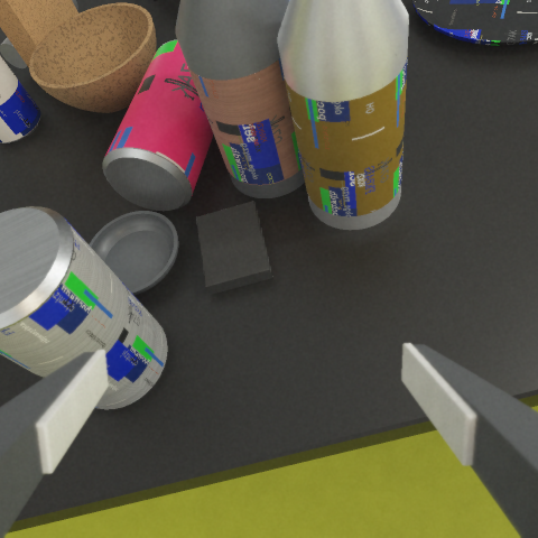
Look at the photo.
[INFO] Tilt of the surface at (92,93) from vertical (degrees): 16 degrees
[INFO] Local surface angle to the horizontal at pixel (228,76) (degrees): 89 degrees
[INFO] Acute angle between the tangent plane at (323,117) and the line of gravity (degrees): 0 degrees
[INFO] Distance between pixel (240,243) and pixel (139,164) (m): 0.086 meters
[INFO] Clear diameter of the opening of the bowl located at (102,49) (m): 0.110 meters
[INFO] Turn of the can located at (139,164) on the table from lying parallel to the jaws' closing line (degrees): 76 degrees
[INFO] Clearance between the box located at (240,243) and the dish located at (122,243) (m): 0.014 meters
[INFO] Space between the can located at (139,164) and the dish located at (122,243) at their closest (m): 0.008 meters
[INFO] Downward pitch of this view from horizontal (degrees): 57 degrees
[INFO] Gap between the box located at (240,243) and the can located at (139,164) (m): 0.015 meters
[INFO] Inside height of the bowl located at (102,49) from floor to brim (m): 0.048 meters
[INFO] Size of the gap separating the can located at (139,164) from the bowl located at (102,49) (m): 0.014 meters
